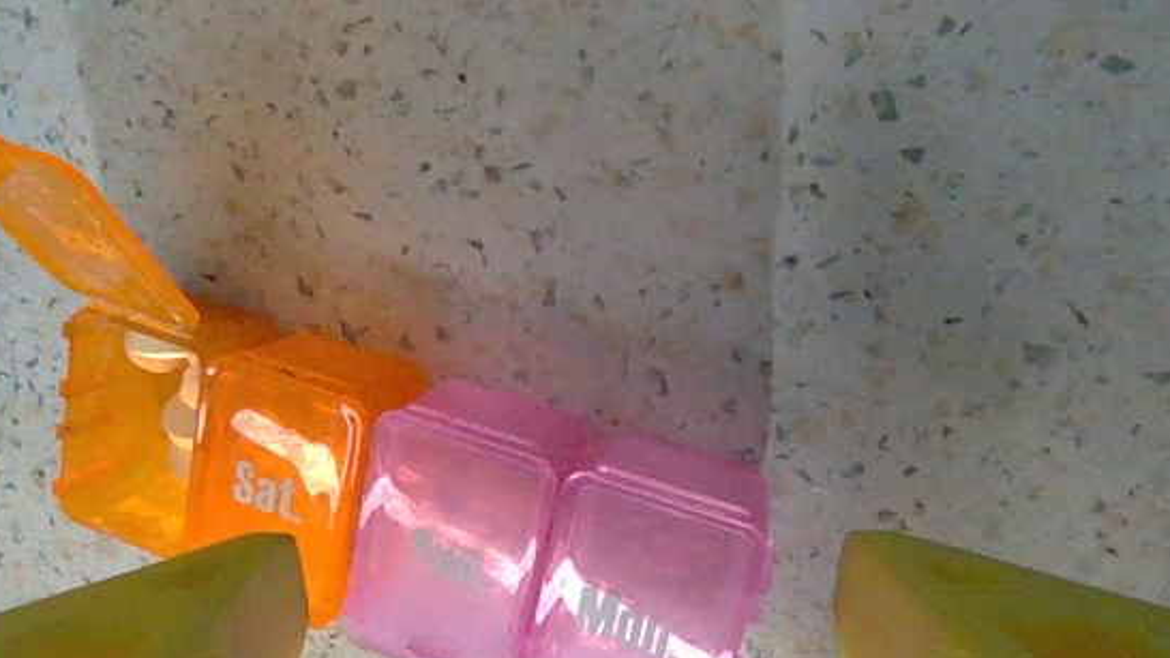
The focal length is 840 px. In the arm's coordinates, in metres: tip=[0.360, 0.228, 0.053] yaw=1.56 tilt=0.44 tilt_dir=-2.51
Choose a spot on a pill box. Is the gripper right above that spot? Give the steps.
Pill box: pixel (474, 459)
Where the gripper would land: (607, 508)
Gap right in the picture ≈ -0.019 m
Gap up in the picture ≈ 0.005 m
Picture right, in the arm's axes = (cos(yaw), sin(yaw)) = (cos(1.56), sin(1.56)) = (0.011, 1.000)
Picture up, in the arm's axes = (-sin(yaw), cos(yaw)) = (-1.000, 0.011)
Move = gap right · picture right + gap up · picture up = -0.019 · (0.011, 1.000) + 0.005 · (-1.000, 0.011) = (-0.005, -0.019) m
New position = tip + move = (0.360, 0.228) + (-0.005, -0.019) = (0.355, 0.209) m
Distance to move = √((-0.005)² + (-0.019)²) = 0.01965 m
Lined up (within 0.02 m)? 0.01965 < 0.02, so yes
